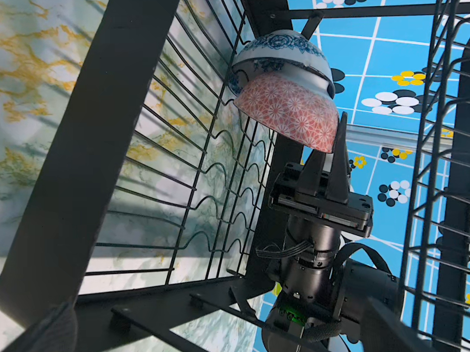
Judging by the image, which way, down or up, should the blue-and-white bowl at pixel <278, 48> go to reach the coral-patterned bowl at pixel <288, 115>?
down
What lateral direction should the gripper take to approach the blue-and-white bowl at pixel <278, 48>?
right
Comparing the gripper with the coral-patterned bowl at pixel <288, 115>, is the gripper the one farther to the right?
no
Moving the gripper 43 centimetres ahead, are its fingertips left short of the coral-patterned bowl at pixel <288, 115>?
no
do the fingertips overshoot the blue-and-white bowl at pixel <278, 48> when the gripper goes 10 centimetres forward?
no
